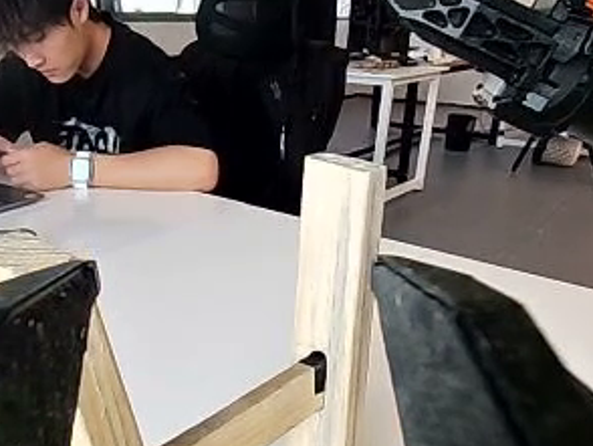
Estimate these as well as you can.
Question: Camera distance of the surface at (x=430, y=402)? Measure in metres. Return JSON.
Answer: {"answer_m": 0.079}

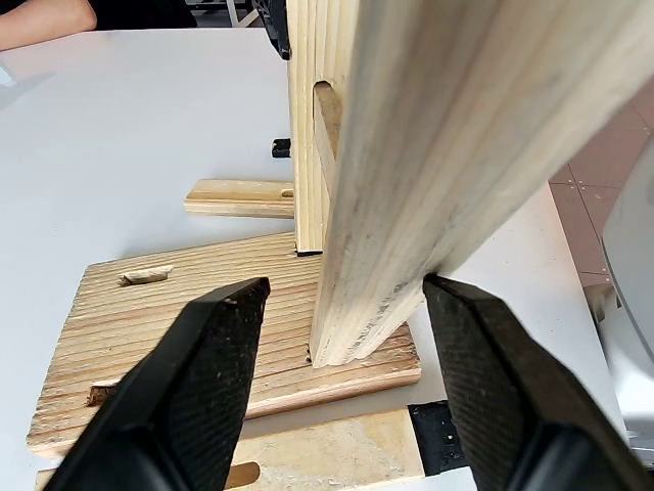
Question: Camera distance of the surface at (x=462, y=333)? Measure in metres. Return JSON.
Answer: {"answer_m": 0.071}

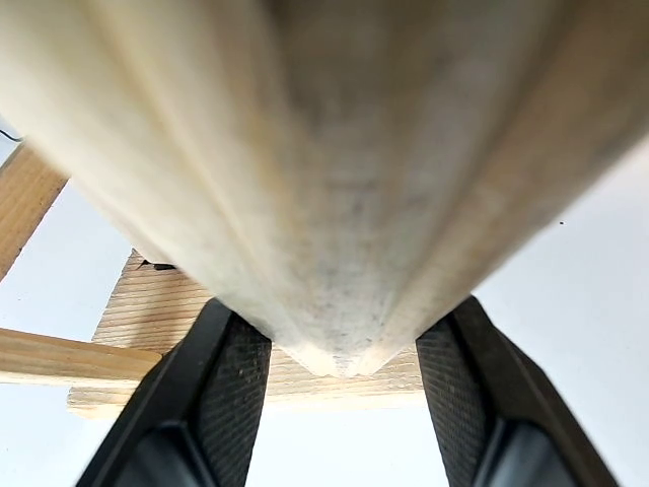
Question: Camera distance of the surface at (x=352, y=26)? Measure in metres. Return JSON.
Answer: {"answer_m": 0.029}

